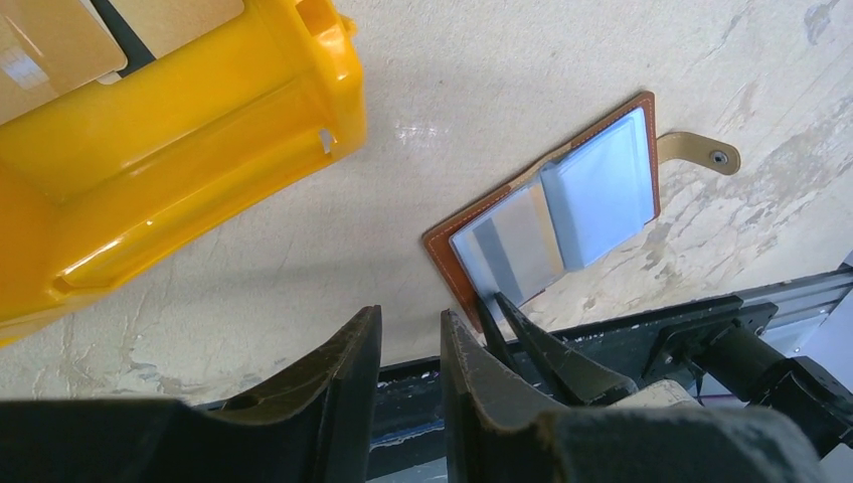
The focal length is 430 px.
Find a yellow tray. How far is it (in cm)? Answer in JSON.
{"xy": [201, 130], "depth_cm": 16.3}
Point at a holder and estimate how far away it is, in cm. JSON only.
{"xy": [563, 211], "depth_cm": 26.4}
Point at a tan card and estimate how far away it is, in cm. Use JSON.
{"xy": [49, 51], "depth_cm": 13.3}
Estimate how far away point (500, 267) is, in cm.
26.9
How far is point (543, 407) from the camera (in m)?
0.071
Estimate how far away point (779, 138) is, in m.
0.335
